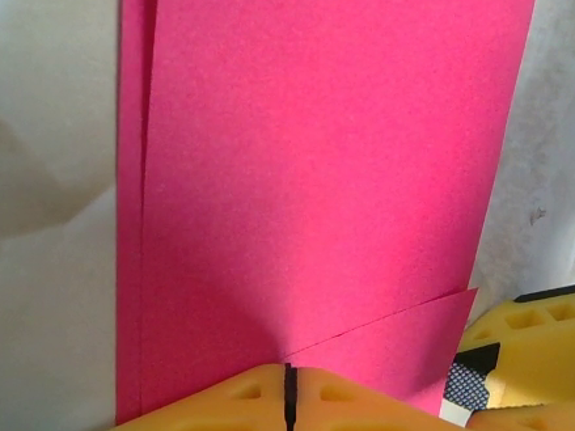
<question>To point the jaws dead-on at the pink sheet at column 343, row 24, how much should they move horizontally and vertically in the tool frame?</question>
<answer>Right: 0.3 inches / up: 2.4 inches.</answer>
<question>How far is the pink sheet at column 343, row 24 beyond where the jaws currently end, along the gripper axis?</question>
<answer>0.7 inches.</answer>
